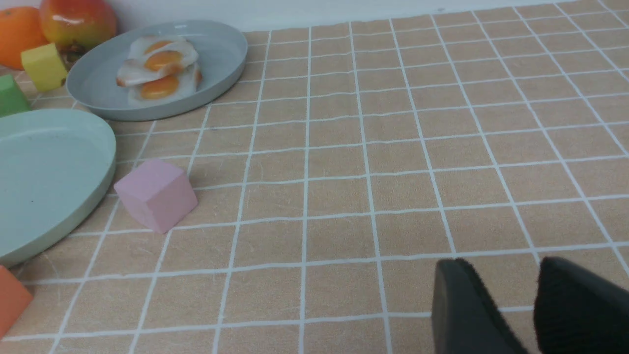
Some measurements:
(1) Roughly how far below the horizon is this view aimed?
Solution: around 42°
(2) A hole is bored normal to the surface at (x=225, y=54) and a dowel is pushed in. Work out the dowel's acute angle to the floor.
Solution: around 80°
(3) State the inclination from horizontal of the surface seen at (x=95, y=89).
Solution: around 12°
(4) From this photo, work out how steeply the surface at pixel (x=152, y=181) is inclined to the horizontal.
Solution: around 1°
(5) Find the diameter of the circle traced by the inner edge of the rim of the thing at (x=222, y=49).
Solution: around 7 in
